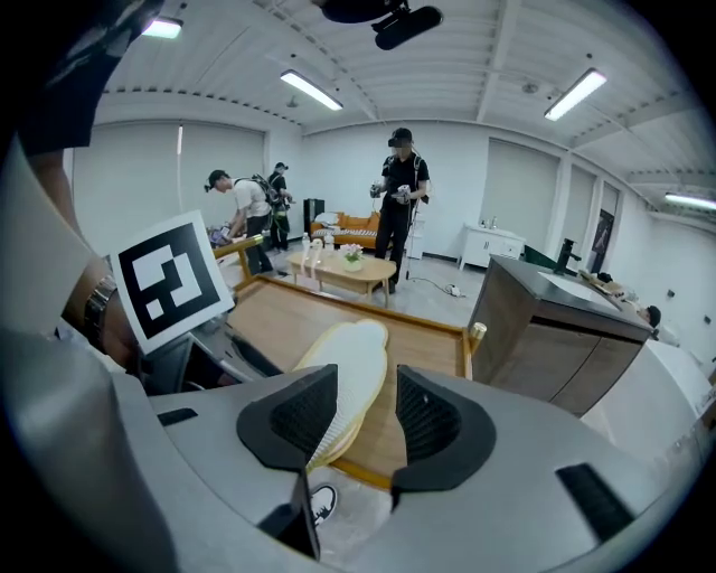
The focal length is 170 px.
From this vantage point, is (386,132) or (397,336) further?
(386,132)

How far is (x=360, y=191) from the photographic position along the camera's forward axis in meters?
3.318

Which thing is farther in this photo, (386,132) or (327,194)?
(327,194)

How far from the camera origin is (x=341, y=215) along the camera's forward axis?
3.601 metres

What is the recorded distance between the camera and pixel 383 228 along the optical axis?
177.1cm

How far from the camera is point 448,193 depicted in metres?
2.710

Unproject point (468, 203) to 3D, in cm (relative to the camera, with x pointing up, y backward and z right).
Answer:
(150.2, -264.2, 185.9)

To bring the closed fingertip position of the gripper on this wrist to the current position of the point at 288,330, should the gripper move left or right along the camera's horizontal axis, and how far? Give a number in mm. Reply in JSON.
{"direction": "left", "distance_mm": 160}

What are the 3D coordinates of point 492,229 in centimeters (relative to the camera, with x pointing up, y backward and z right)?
(94.8, -243.1, 216.8)

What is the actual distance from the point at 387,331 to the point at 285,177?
13.800 ft

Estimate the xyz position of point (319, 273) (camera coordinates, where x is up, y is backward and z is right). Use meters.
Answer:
(0.087, -1.249, -0.357)

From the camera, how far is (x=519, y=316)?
0.404 meters

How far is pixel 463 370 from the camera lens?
0.234 metres

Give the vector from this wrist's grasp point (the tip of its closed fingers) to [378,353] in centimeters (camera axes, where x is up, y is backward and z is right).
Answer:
(-6.3, -17.0, 2.8)

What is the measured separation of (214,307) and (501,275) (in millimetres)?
812

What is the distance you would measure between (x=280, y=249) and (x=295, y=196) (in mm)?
1411

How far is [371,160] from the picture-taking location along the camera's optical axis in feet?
9.737

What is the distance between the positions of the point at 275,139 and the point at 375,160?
7.064ft

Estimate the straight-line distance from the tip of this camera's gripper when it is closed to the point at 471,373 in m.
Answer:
0.219

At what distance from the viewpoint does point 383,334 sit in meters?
0.314

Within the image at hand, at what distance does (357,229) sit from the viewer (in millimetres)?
3427

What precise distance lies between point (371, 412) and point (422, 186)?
1.692 m

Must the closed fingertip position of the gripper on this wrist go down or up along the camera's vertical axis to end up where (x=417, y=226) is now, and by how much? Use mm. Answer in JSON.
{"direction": "up", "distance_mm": 1122}

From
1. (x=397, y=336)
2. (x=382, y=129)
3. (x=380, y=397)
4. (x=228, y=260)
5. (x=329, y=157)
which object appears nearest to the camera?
(x=380, y=397)

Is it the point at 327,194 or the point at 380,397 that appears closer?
the point at 380,397

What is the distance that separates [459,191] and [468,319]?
7.956 feet

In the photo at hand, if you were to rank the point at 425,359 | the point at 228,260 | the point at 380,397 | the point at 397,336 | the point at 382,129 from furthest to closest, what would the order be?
1. the point at 382,129
2. the point at 228,260
3. the point at 397,336
4. the point at 425,359
5. the point at 380,397
